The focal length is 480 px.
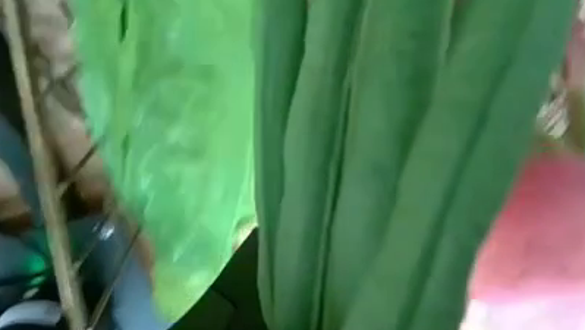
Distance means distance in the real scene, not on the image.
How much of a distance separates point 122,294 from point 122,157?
0.090 meters

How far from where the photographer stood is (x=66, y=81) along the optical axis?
232 millimetres

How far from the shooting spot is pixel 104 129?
0.762 feet

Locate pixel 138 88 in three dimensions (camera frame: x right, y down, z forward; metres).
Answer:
(-0.073, -0.036, 0.217)

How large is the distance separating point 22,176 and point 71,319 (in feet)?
0.259

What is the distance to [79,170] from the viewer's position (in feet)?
0.841

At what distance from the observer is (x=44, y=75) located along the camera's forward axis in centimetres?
22.8

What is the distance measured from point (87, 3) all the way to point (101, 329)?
16.7cm

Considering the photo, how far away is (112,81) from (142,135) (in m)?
0.030

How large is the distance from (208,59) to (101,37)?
0.053 metres

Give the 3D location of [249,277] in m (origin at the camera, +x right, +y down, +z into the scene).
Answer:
(-0.007, 0.018, 0.077)

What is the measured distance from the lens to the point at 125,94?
0.720ft

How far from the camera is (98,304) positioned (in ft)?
0.830

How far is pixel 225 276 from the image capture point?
0.254ft

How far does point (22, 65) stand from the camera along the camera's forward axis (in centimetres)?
22.0

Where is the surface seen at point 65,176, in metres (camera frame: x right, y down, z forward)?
(-0.129, 0.007, 0.257)

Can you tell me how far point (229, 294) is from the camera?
7.1 centimetres
